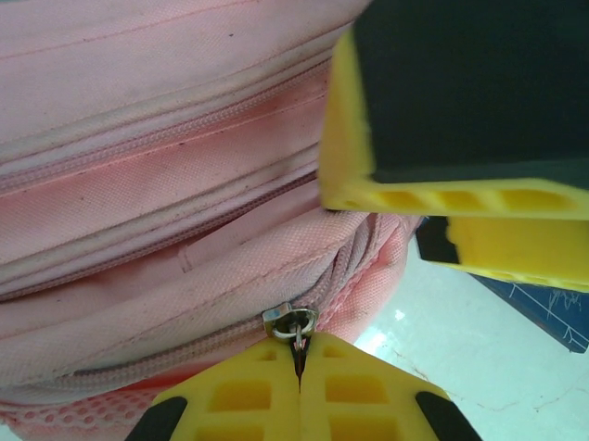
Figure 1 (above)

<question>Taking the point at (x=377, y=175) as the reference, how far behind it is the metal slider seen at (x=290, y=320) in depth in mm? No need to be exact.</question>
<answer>approx. 31 millimetres</answer>
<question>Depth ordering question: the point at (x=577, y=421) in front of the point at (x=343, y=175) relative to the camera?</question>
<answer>no</answer>
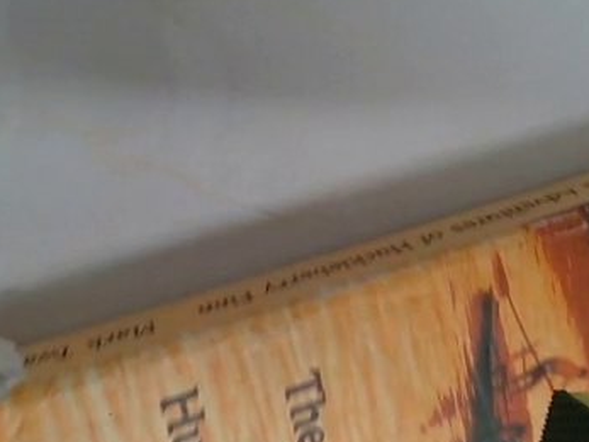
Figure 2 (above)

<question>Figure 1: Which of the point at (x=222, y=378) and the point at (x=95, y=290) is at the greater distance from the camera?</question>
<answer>the point at (x=95, y=290)</answer>
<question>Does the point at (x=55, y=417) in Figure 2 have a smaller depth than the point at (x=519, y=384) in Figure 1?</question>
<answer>yes</answer>
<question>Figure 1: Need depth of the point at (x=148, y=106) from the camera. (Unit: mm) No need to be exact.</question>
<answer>approx. 107 millimetres</answer>
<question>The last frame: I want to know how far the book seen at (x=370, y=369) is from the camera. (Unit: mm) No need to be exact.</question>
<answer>approx. 139 millimetres</answer>
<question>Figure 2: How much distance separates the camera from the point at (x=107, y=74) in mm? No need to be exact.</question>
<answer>approx. 127 millimetres</answer>
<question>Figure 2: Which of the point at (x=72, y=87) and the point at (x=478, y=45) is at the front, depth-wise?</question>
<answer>the point at (x=72, y=87)</answer>
